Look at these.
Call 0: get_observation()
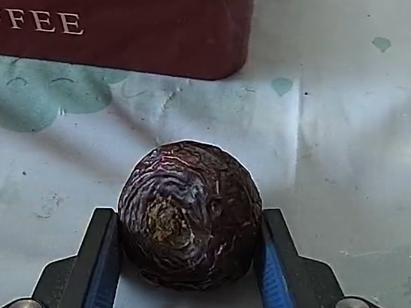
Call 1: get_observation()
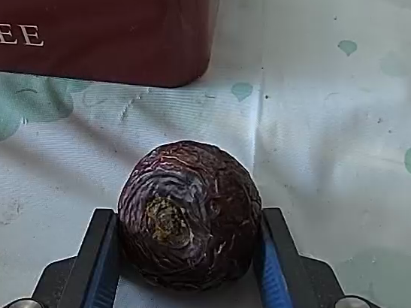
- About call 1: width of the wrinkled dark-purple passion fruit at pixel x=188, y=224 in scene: 3.6 cm
